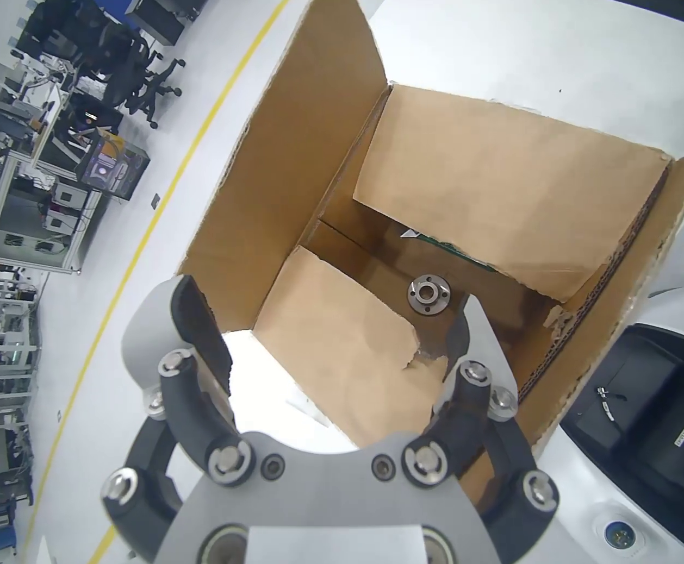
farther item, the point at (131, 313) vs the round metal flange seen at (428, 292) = The point at (131, 313)
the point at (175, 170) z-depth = 199.8 cm
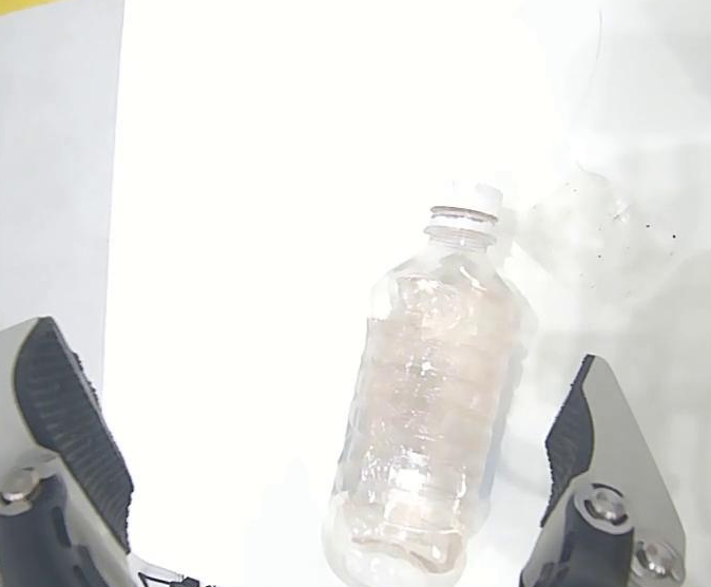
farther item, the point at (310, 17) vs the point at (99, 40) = The point at (99, 40)
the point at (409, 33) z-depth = 27.2 cm
